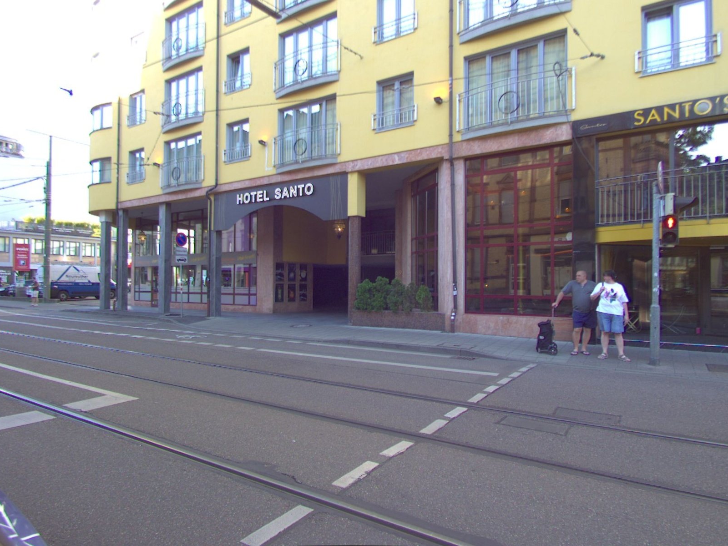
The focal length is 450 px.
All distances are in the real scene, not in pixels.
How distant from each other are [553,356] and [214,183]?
14267 mm

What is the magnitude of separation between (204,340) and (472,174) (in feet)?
28.2

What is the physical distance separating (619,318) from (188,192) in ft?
54.9

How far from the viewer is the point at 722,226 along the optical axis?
9.28 m

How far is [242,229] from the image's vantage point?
71.4 ft

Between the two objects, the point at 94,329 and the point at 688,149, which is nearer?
the point at 688,149

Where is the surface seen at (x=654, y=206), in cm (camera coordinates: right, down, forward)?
(660, -147, 1051)

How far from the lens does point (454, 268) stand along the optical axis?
1281 centimetres

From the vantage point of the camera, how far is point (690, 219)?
379 inches

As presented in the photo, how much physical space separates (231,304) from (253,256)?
2.59m

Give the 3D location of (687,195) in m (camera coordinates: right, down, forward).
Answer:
(5.90, -1.37, 8.43)

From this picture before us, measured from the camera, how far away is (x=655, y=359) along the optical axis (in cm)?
885

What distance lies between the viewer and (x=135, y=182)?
70.3 ft

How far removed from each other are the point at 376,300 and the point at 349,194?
11.5 ft

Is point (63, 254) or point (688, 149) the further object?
point (63, 254)

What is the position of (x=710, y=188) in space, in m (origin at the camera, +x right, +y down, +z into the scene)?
(7.65, -1.82, 10.20)

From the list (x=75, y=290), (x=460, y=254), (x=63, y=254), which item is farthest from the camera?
(x=63, y=254)

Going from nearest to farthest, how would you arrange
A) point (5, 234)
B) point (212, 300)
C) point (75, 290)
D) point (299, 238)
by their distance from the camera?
point (212, 300), point (299, 238), point (75, 290), point (5, 234)

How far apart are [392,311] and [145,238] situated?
1669cm

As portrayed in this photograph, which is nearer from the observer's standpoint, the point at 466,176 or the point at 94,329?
the point at 466,176

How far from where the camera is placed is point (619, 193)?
10.9 metres

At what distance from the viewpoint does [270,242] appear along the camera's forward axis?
20.6 metres

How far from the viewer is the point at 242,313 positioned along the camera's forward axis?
70.1 feet
